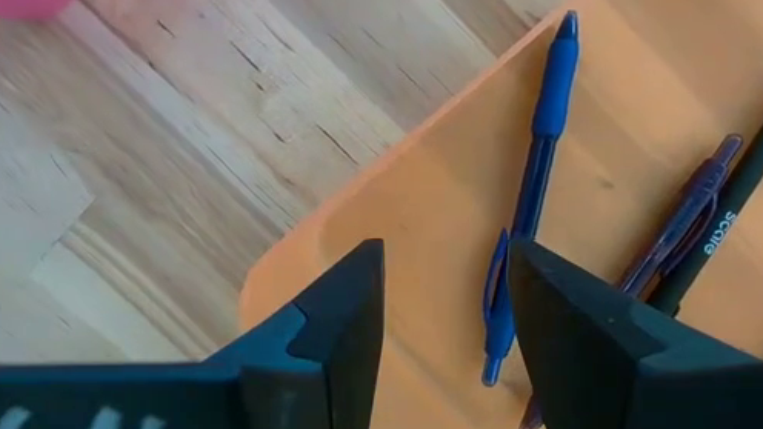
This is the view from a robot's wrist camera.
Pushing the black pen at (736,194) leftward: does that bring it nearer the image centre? Yes.
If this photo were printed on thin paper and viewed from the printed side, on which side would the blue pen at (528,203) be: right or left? Right.
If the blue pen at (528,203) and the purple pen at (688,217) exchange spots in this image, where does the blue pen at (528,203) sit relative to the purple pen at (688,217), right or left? Right.
